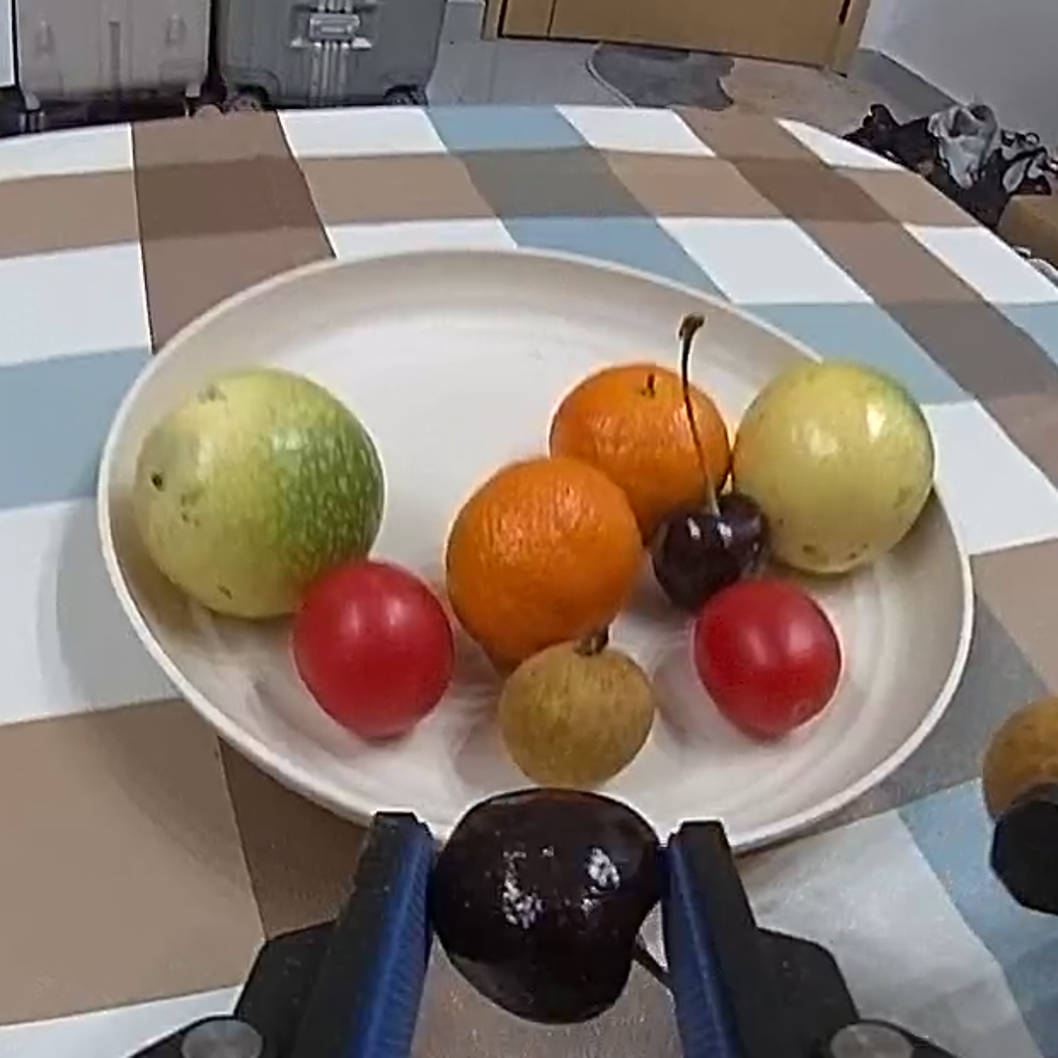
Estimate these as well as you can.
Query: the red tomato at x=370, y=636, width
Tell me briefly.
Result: About 0.032 metres.
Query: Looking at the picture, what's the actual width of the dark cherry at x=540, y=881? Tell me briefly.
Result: Close to 0.026 metres.
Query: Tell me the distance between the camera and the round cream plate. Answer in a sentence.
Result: It's roughly 0.306 metres from the lens.
